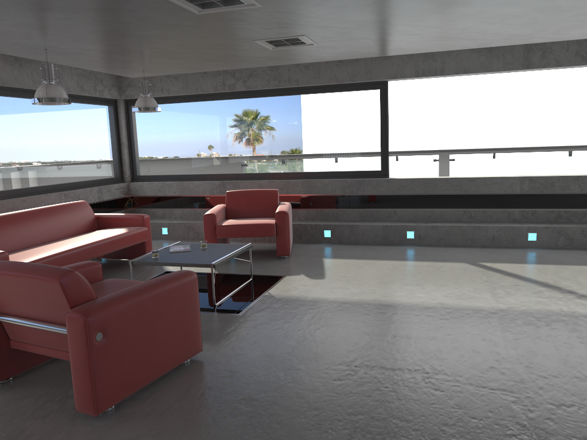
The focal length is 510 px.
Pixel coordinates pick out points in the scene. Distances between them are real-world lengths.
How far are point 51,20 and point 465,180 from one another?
5777 millimetres

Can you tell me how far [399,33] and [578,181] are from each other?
3751mm

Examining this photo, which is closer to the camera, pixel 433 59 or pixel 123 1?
pixel 123 1

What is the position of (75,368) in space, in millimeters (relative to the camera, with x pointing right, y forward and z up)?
(-1264, 2945, -859)

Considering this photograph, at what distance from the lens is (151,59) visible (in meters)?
6.22

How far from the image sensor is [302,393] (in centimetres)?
322

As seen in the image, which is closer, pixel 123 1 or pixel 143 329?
pixel 143 329

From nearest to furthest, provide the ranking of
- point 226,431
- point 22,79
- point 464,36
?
point 226,431
point 464,36
point 22,79

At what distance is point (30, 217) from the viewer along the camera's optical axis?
612 cm

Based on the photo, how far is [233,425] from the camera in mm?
2872

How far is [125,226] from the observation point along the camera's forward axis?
23.2 ft

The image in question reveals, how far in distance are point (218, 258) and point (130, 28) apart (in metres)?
2.32

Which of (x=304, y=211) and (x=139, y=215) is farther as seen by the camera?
(x=304, y=211)

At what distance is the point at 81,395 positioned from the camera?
2.96 metres

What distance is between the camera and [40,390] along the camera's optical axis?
339cm

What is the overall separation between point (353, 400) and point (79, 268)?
235 cm

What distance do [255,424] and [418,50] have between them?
5042 millimetres

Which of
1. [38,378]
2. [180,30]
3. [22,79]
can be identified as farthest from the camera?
[22,79]

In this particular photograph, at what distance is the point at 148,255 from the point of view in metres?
5.50

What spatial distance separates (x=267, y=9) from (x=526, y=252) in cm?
480

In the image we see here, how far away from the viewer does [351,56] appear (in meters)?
6.54

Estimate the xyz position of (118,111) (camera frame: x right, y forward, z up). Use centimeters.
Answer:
(-313, 911, 195)

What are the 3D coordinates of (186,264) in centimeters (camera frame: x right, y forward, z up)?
(-107, 507, -45)
